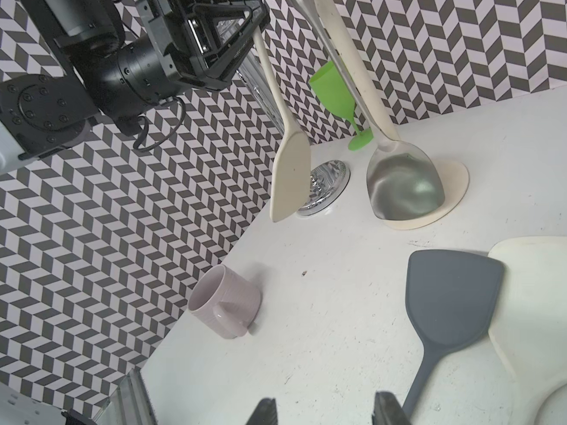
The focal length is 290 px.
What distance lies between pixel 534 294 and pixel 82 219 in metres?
0.746

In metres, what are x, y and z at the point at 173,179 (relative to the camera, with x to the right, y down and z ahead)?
(-0.262, -0.070, 0.729)

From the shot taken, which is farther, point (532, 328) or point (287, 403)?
point (287, 403)

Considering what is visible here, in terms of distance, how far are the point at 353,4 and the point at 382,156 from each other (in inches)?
12.57

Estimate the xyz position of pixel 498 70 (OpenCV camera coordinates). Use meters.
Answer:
(0.339, -0.207, 0.452)

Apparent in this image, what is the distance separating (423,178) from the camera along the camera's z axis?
36.1cm

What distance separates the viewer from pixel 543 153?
348mm

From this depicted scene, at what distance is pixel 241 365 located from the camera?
0.423 m

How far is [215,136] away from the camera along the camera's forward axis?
0.785 meters

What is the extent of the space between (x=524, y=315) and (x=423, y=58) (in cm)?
44.4

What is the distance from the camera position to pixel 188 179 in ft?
2.457

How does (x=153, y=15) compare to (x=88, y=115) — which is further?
(x=88, y=115)

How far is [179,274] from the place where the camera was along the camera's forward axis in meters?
0.737

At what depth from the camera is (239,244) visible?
70.8 cm

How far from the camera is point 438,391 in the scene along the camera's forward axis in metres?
0.241

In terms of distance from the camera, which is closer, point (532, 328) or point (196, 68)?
point (532, 328)

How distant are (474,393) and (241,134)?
743 millimetres

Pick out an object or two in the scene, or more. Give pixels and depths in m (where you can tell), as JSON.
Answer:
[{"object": "steel ladle", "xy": [405, 186], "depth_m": 0.366}, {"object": "green glass", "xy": [335, 92]}]
